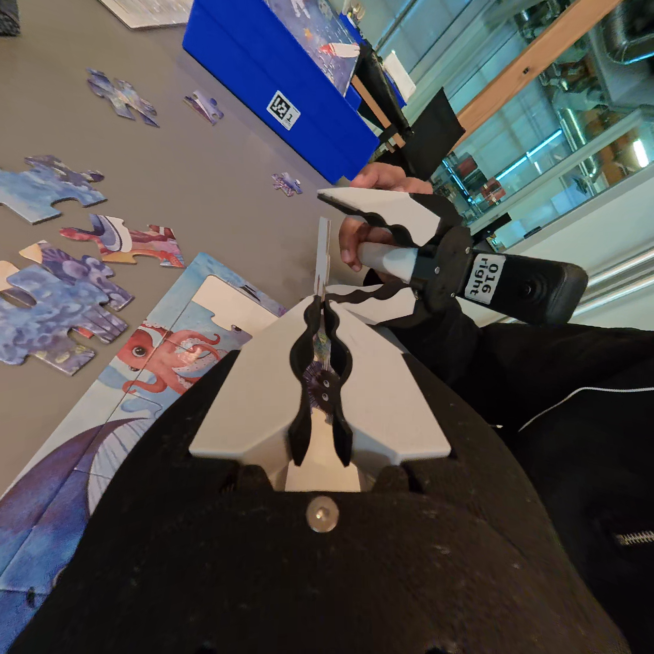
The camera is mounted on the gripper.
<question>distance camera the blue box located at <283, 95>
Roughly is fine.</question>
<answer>15 inches.</answer>
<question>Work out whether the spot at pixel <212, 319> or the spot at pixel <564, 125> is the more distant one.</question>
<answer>The spot at pixel <564, 125>.</answer>
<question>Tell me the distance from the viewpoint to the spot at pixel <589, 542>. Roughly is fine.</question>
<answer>8 inches.</answer>
